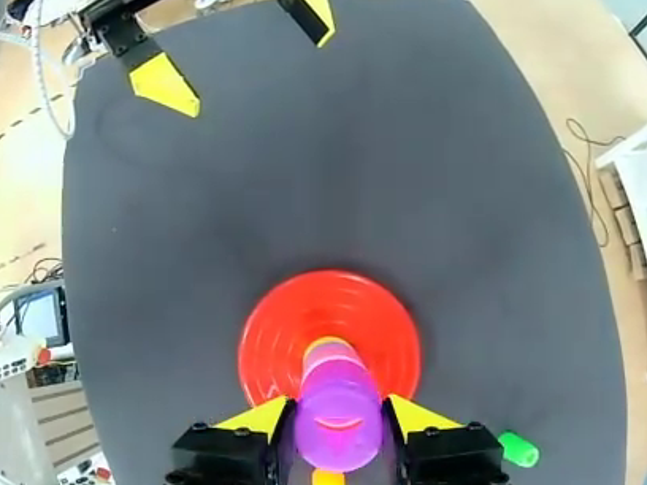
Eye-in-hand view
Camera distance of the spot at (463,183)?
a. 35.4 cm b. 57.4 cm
a.
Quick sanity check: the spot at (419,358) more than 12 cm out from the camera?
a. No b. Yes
b.
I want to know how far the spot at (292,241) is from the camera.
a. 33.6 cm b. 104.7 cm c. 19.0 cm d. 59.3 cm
a.
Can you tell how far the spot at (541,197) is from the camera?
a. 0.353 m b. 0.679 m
a.
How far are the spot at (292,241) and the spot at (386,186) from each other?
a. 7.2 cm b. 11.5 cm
b.
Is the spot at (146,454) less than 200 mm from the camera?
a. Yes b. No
b.
